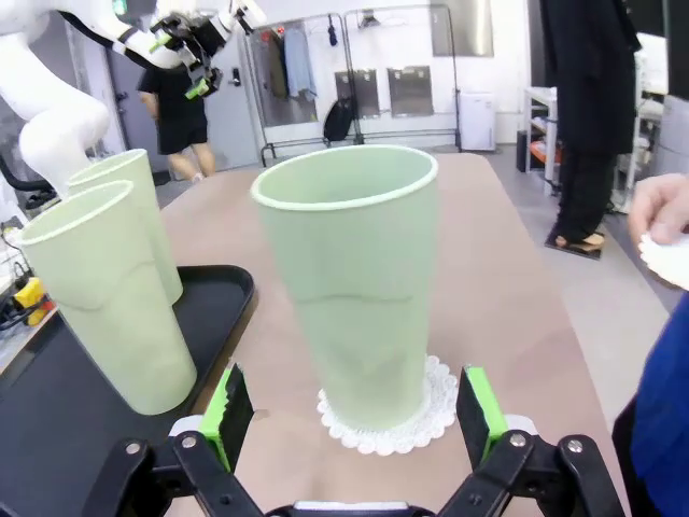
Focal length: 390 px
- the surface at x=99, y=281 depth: 19.3 centimetres.
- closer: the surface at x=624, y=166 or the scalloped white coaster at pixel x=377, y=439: The scalloped white coaster at pixel x=377, y=439.
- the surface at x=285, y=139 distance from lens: 398.8 centimetres.
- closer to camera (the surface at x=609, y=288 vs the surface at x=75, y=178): The surface at x=75, y=178.
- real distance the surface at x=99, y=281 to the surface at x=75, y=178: 20.0 centimetres.
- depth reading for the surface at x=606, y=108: 136.5 centimetres.
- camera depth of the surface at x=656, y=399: 29.1 centimetres.
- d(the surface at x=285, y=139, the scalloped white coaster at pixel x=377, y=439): 411.1 centimetres.
